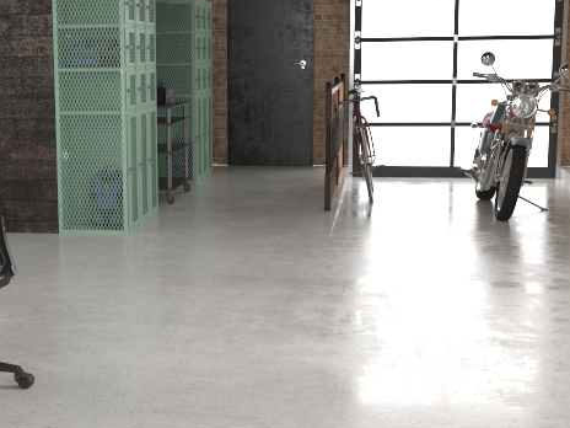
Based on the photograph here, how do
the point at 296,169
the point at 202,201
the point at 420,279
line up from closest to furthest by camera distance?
the point at 420,279, the point at 202,201, the point at 296,169

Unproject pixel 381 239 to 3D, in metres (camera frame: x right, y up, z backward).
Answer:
(0.67, -0.18, -7.79)

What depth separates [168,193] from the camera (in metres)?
9.51

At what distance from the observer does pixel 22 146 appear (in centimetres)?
788

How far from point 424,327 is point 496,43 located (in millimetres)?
7725

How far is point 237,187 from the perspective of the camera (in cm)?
1074

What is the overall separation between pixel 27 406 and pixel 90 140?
4.42m

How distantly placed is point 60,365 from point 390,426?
148 centimetres

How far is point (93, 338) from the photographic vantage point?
5.00 meters

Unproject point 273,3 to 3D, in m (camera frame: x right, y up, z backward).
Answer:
(-0.14, 2.40, -12.51)

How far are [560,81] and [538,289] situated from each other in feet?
21.8

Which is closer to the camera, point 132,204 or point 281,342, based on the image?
point 281,342

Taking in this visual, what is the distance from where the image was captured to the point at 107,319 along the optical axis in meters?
5.38

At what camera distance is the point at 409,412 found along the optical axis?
4.05 meters

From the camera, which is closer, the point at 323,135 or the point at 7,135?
the point at 7,135

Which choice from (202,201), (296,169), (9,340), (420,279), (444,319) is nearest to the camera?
(9,340)

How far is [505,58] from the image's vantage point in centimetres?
1246

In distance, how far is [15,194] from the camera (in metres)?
7.94

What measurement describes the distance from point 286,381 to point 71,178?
155 inches

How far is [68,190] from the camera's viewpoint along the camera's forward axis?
8.17m

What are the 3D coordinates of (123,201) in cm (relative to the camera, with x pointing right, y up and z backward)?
(-118, 9, -788)

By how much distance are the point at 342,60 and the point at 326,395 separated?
28.6ft

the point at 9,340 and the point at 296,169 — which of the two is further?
the point at 296,169
